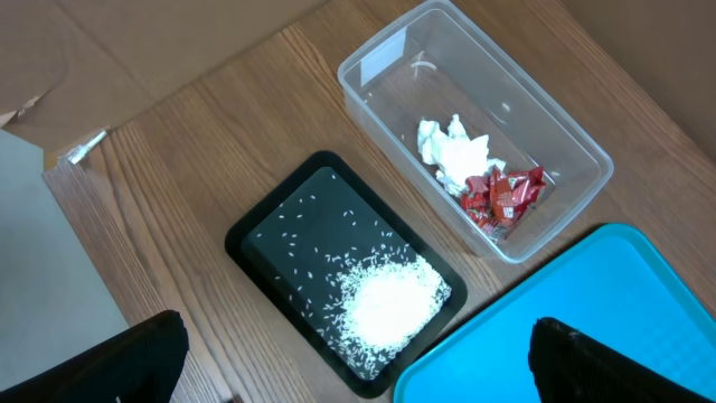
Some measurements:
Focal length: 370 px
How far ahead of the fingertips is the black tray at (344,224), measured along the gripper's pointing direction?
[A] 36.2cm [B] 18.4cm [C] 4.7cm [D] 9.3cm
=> A
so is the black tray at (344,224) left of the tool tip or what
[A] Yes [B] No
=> A
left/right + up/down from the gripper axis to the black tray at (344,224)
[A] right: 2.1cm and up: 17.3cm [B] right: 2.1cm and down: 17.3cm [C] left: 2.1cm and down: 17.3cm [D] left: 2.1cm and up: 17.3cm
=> C
